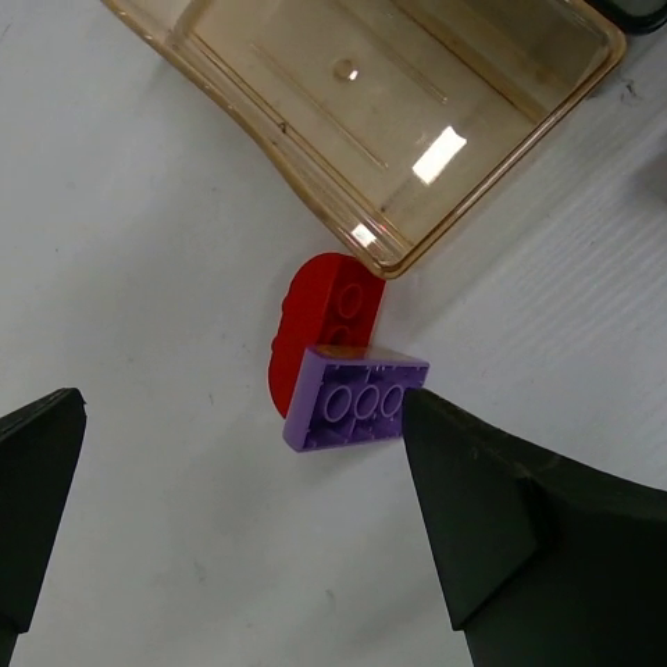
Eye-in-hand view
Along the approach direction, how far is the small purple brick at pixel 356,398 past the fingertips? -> approx. 18 mm
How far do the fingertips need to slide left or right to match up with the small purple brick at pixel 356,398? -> right by 38 mm
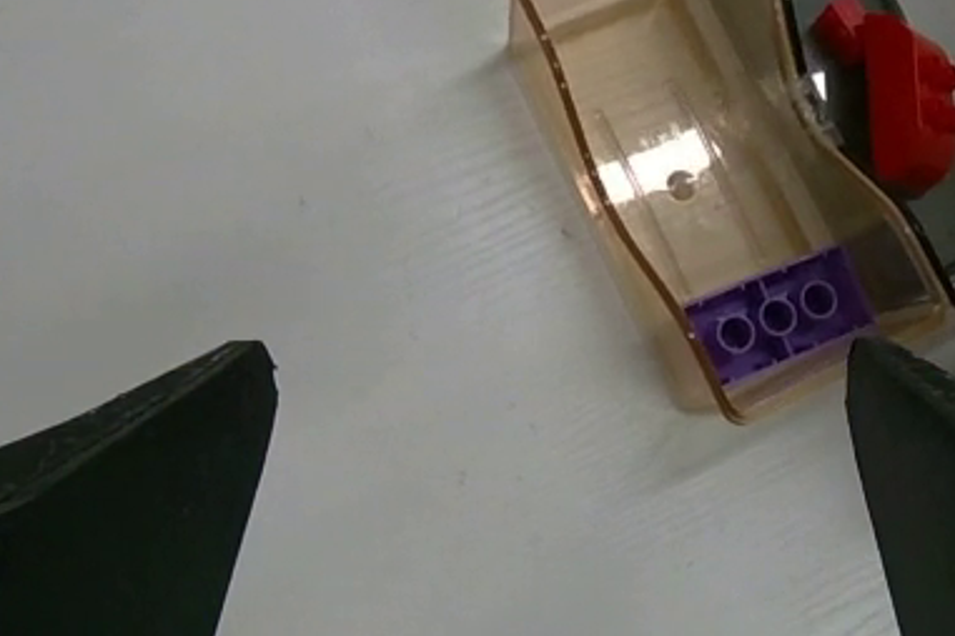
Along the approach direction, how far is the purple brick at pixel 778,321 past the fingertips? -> approx. 112 mm
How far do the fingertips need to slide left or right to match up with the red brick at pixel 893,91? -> right by 114 mm
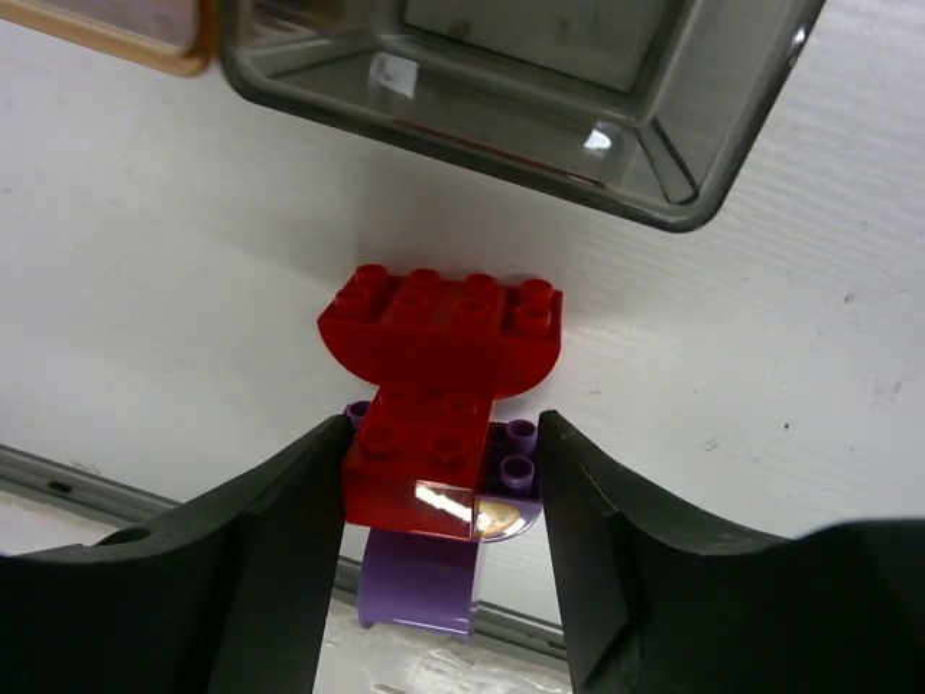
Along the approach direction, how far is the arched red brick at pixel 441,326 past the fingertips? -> approx. 16 mm
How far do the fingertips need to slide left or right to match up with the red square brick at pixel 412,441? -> left by 7 mm
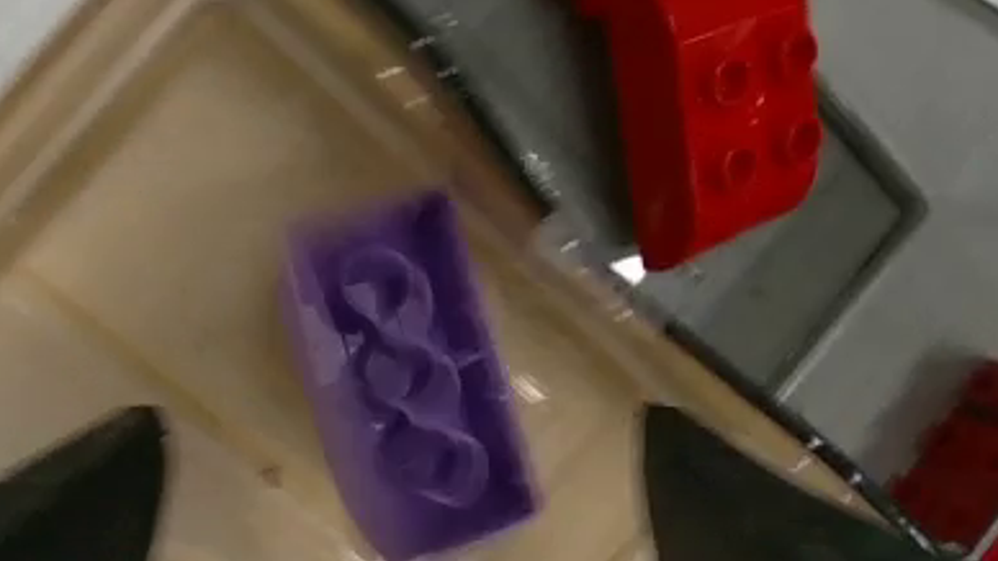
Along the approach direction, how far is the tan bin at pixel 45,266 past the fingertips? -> approx. 43 mm
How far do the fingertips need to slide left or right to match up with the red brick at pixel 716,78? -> right by 55 mm
